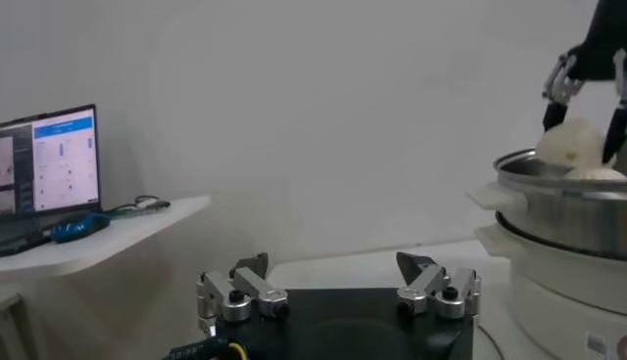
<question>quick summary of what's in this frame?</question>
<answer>A gripper's two jaws are at the bottom, with a computer on a white shelf to the left and another robot gripper holding a pale round item over a steamer on the right.</answer>
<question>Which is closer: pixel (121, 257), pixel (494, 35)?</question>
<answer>pixel (494, 35)</answer>
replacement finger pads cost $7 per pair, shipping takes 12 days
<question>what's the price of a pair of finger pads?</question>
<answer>$7 per pair</answer>
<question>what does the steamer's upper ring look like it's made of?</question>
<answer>It looks like shiny metal, probably stainless steel.</answer>
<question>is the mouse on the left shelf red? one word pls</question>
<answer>Blue</answer>
